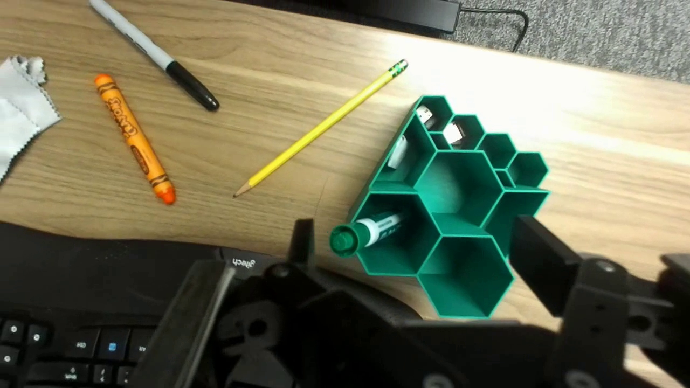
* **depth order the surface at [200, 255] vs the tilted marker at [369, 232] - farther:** The surface at [200, 255]
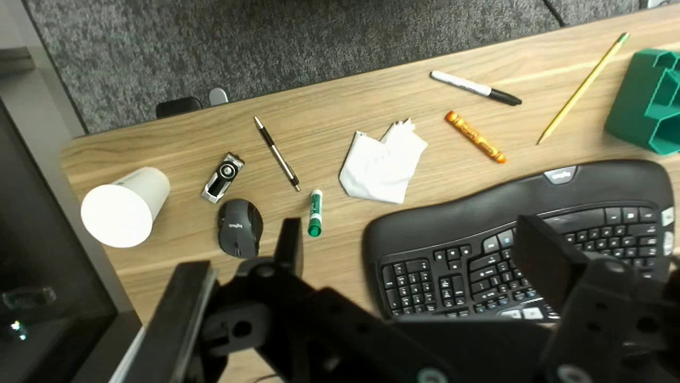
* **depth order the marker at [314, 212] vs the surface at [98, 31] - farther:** The surface at [98, 31]
